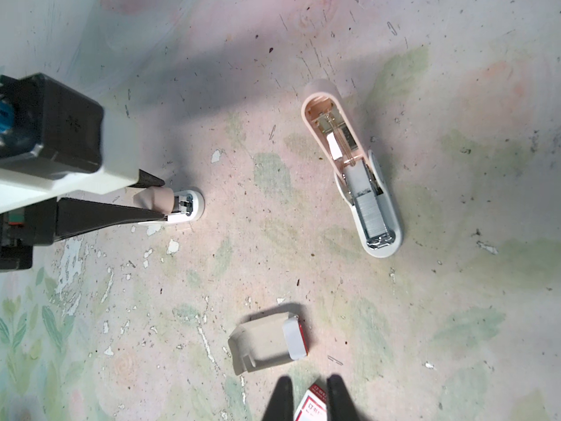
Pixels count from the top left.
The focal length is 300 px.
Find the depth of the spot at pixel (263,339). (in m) around 0.240 m
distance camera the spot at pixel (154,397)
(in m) around 0.301 m
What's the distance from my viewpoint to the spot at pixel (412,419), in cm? around 18.3 cm
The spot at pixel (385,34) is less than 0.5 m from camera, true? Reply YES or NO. YES
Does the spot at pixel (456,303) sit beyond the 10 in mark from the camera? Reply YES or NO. NO
